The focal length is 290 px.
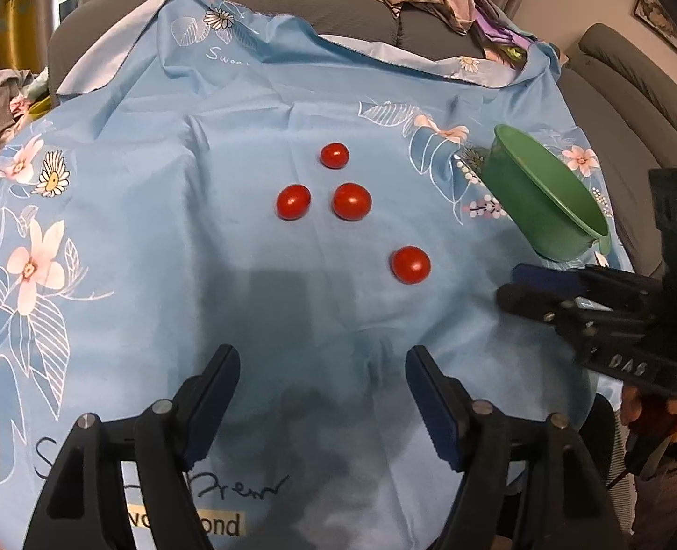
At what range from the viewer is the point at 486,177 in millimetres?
306

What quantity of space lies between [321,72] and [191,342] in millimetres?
491

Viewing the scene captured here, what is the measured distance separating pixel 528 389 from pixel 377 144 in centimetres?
30.0

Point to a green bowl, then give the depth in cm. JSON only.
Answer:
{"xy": [541, 203], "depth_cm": 23.4}

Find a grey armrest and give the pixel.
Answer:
[628,74]

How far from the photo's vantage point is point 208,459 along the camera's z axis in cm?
11.4

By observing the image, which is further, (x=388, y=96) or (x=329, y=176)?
(x=388, y=96)

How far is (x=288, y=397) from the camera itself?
0.144 m

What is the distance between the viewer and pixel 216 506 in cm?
9.9

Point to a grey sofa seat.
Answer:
(363, 17)

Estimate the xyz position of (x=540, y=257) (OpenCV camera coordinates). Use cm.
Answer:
(24.5, -2.1, 28.3)

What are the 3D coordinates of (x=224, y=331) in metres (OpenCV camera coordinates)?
(-0.067, 0.033, 0.157)

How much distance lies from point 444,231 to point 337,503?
241 millimetres

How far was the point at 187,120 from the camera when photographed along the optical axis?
0.216 m

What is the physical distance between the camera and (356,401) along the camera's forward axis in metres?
0.148

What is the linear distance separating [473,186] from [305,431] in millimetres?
276

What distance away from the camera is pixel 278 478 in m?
0.110

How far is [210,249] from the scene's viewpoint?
17.8 cm

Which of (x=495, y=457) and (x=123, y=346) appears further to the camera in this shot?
(x=123, y=346)

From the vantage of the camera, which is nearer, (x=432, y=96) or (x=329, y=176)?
(x=329, y=176)

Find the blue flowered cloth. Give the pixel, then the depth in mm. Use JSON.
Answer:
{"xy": [213, 167], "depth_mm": 235}
